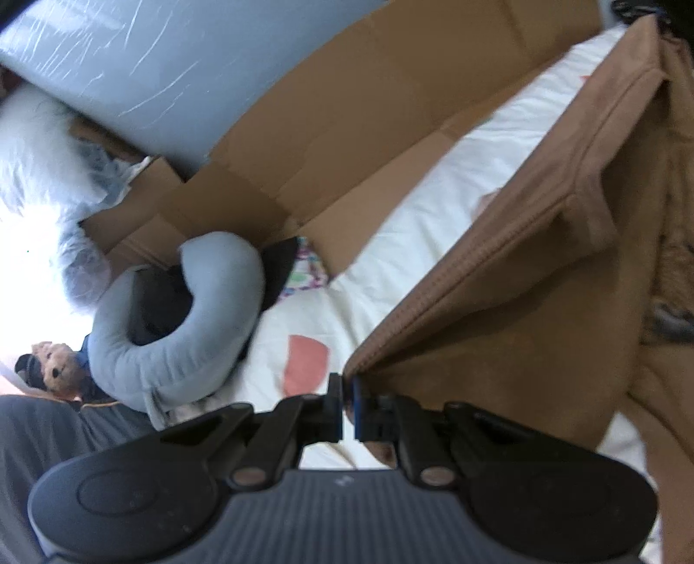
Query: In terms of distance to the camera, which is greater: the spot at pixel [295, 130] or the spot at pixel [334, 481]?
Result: spot at pixel [295, 130]
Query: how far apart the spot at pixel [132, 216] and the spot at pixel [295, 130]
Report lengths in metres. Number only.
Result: 0.278
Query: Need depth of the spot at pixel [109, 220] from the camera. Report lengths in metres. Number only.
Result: 0.374
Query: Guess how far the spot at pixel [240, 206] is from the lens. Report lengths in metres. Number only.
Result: 0.478
